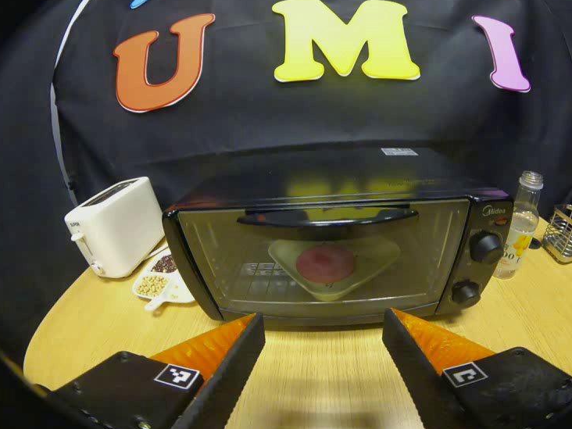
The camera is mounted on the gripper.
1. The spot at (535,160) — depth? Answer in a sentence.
Seen from the camera, the spot at (535,160) lies at a depth of 16.5 inches.
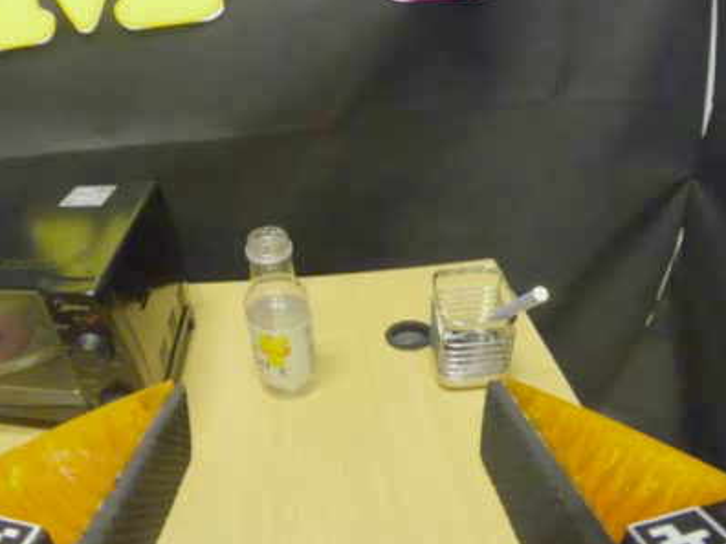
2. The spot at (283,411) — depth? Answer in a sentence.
Seen from the camera, the spot at (283,411) lies at a depth of 21.9 inches.
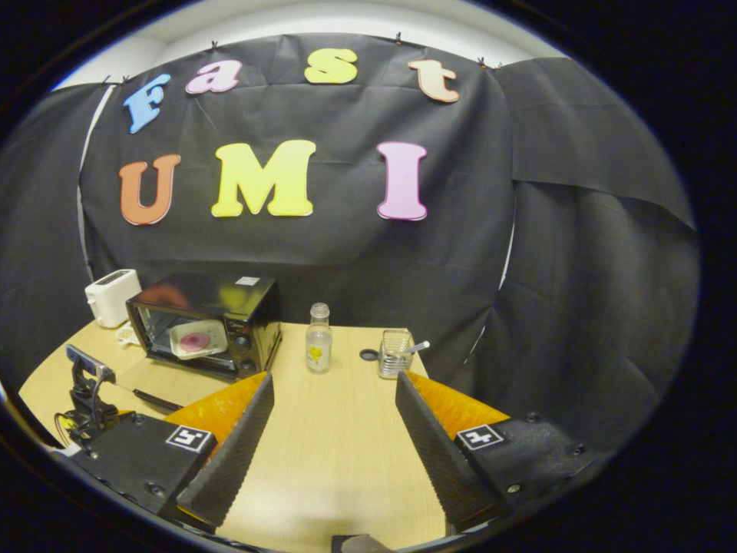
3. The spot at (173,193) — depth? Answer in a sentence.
Seen from the camera, the spot at (173,193) lies at a depth of 25.3 inches.
